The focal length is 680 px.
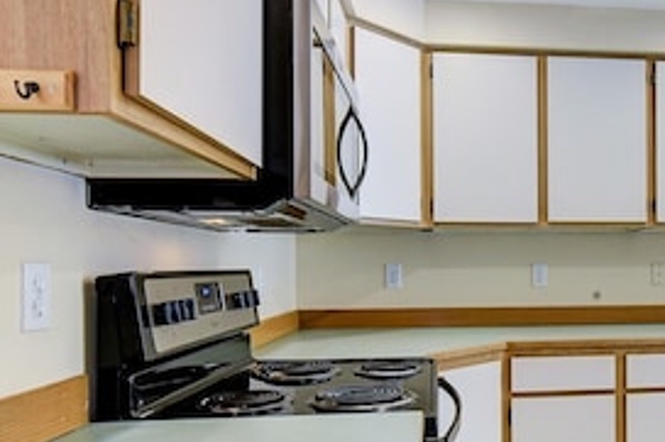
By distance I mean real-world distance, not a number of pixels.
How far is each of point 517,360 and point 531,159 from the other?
0.84 meters

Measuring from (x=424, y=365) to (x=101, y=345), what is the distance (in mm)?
873

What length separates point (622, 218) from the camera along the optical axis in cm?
265

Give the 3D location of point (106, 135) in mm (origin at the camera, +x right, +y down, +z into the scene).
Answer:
(-281, -108, 1022)

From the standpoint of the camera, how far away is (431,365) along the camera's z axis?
1937 mm

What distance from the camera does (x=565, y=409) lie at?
2.36 meters

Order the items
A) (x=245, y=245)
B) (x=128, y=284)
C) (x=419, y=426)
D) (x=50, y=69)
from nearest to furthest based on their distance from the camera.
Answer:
(x=50, y=69)
(x=419, y=426)
(x=128, y=284)
(x=245, y=245)

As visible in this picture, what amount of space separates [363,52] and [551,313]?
1.37m

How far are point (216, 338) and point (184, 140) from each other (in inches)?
34.0

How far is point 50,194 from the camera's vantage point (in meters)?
1.33

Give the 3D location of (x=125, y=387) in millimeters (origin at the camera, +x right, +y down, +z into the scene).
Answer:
(-371, 324, 1411)

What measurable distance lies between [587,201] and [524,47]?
0.69 meters

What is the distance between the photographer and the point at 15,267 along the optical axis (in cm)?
123

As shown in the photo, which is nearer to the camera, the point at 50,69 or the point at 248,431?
the point at 50,69

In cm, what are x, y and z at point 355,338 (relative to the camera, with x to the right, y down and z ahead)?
(11, 46, 266)

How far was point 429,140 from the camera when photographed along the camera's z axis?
2756 millimetres

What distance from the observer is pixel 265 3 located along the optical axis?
1.42m

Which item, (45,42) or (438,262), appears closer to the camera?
(45,42)

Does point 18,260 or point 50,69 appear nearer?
point 50,69

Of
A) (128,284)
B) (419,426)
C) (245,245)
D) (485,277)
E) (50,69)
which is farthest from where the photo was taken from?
(485,277)

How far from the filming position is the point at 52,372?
1.32 meters

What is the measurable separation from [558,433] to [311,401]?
4.20ft

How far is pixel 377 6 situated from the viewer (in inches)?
105
